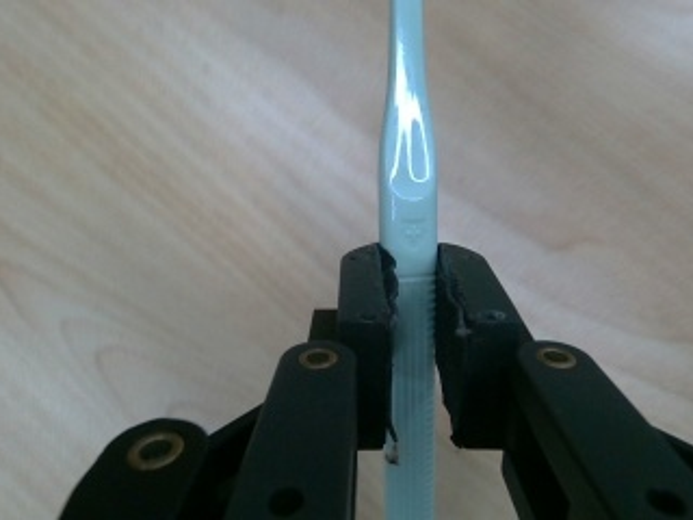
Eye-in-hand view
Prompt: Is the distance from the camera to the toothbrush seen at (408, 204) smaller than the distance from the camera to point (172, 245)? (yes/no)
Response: yes

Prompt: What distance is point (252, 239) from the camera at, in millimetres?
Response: 159 millimetres

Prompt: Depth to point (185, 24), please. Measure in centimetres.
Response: 17.0 centimetres

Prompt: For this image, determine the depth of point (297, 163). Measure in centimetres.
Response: 16.2 centimetres

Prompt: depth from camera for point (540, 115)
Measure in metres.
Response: 0.162 metres

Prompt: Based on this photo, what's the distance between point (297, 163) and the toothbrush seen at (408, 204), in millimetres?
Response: 77 millimetres

